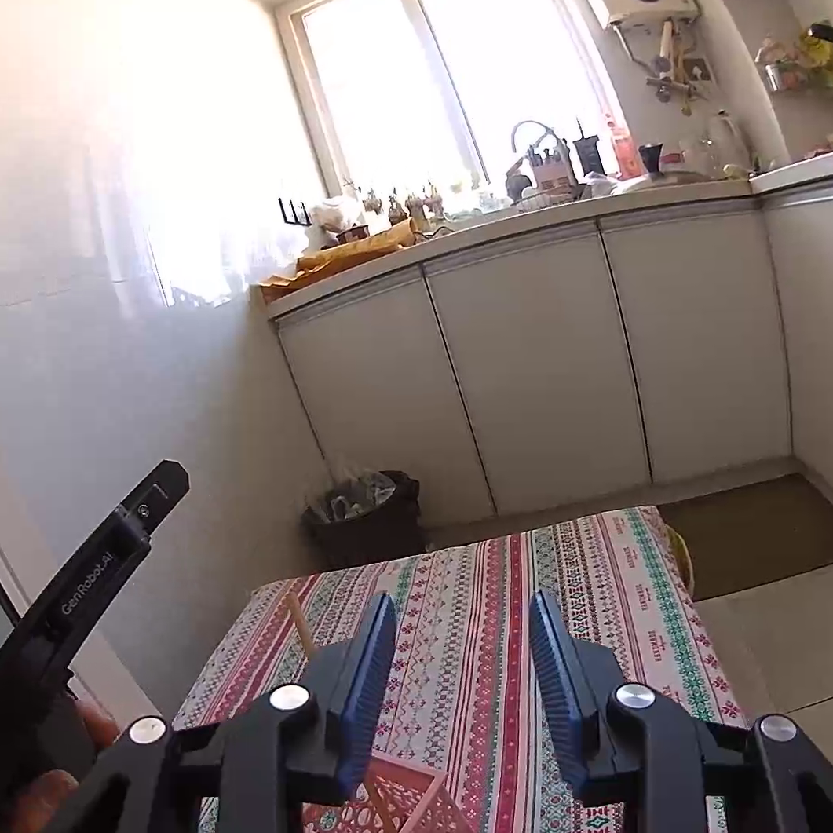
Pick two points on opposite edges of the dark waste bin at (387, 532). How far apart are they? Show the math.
Real span: about 25.6 cm
Edge pixels: (308, 530), (419, 508)
Apparent span = sqrt((419 - 308)^2 + (530 - 508)^2) = 113 px
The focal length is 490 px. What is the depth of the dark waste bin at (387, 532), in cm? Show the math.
Depth = focal length * real span / apparent span = 490 * 25.6 / 113 = 111.0 cm
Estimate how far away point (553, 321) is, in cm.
101.3
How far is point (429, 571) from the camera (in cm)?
63.6
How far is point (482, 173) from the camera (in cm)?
144.0
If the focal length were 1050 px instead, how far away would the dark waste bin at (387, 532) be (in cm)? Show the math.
Depth = focal length * real span / apparent span = 1050 * 25.6 / 113 = 237.9 cm
